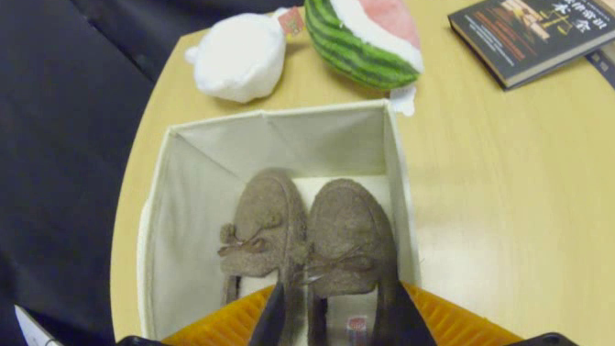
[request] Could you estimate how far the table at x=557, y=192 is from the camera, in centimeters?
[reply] 26.7 centimeters
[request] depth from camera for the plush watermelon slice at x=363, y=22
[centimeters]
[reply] 30.5 centimeters
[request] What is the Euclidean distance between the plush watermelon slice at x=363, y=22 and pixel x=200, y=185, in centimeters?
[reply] 28.0 centimeters
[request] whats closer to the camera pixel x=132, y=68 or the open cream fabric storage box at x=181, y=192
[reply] the open cream fabric storage box at x=181, y=192
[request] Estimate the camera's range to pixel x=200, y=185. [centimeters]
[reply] 28.4 centimeters
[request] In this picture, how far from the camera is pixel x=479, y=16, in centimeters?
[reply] 35.1 centimeters
